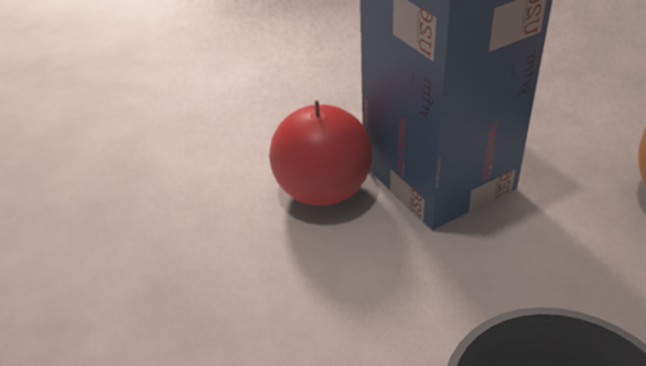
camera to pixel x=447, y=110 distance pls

33.2cm.

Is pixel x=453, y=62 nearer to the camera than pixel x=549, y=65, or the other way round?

Pixel x=453, y=62.

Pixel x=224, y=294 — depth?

35.9cm.

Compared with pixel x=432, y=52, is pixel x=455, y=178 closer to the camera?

Nope.

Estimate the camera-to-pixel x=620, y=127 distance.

45.1cm.

